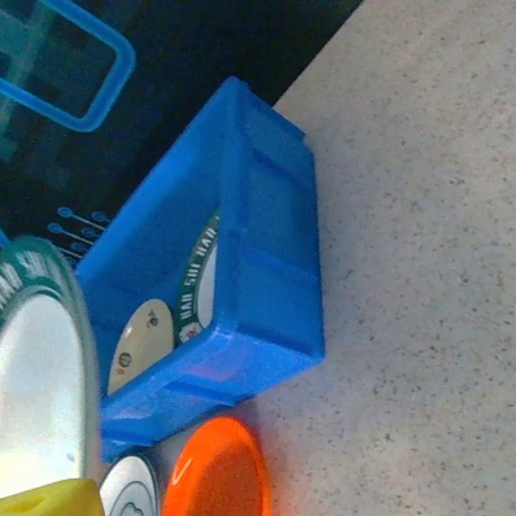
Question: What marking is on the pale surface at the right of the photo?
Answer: Small dark speckles

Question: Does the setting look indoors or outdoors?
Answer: Indoors

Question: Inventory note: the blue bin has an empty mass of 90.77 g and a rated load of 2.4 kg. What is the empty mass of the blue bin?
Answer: The blue bin has an empty mass of 90.77 g.

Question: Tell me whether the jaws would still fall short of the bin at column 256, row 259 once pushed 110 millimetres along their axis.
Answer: Yes.

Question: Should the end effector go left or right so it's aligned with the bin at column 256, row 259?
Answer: Left.

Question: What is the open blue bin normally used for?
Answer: Holding or storing things

